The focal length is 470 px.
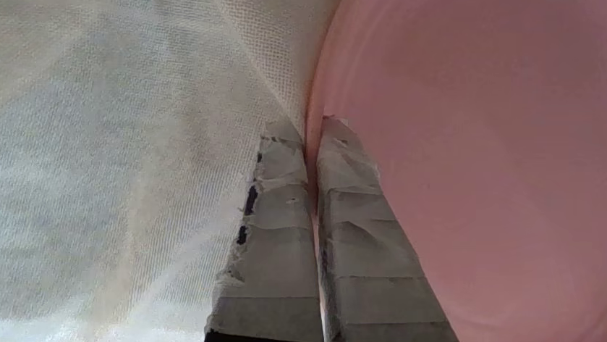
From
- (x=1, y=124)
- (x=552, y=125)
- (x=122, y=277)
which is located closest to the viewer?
(x=1, y=124)

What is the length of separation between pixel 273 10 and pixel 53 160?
0.080 meters

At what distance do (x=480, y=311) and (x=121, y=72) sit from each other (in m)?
0.159

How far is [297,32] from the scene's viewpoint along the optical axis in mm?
147

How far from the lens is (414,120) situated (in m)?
0.168

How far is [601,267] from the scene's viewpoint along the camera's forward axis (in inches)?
8.10

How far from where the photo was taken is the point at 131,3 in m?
0.133

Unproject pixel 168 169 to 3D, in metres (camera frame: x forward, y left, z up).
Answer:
(0.149, 0.044, 0.000)

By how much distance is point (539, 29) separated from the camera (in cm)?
18.0

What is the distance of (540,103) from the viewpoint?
0.611 feet

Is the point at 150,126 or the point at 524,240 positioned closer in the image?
the point at 150,126

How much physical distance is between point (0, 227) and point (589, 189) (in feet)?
0.712

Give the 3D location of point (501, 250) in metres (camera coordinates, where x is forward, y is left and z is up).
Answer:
(0.190, -0.077, -0.031)

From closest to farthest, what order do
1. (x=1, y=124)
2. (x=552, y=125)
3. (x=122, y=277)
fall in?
(x=1, y=124) → (x=122, y=277) → (x=552, y=125)

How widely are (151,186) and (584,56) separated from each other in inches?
6.73

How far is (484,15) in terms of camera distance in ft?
0.557

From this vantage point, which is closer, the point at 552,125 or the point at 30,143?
the point at 30,143

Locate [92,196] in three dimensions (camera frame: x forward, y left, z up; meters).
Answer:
(0.140, 0.065, -0.008)

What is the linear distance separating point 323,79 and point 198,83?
39mm

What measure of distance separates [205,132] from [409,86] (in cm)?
7.1

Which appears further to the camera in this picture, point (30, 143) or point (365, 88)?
point (365, 88)

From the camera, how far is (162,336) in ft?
0.552

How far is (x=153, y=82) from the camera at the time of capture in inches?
5.54
